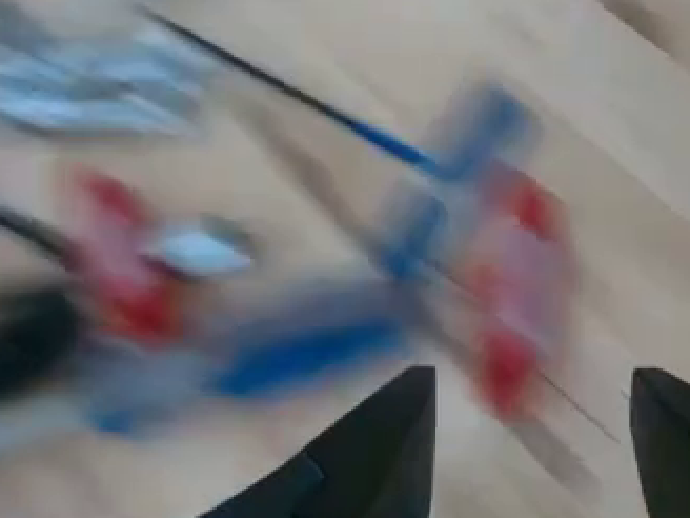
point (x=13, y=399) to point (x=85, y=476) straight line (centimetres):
3.9
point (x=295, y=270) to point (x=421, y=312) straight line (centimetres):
5.0
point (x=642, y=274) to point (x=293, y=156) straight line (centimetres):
13.6
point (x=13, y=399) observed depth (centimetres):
25.8
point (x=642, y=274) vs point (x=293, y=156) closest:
point (x=642, y=274)
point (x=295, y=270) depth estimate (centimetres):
24.7
